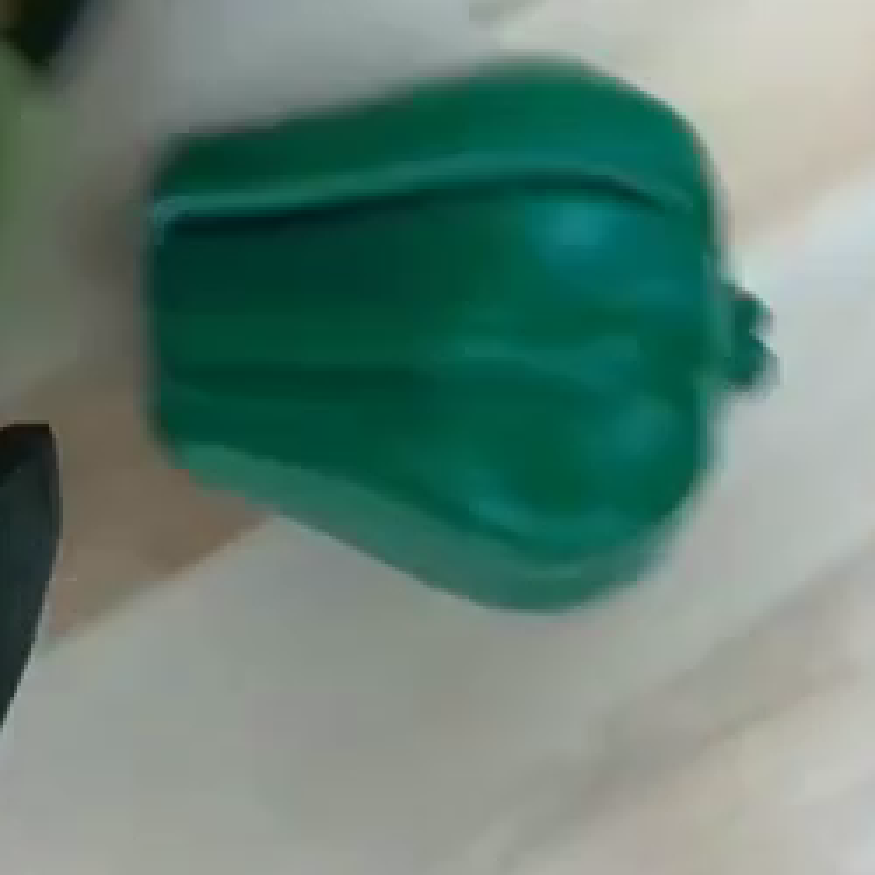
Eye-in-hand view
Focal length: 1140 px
### Could you tell me whether the dark green pepper at (442,330) would fit into a gap 10 cm wide?
yes

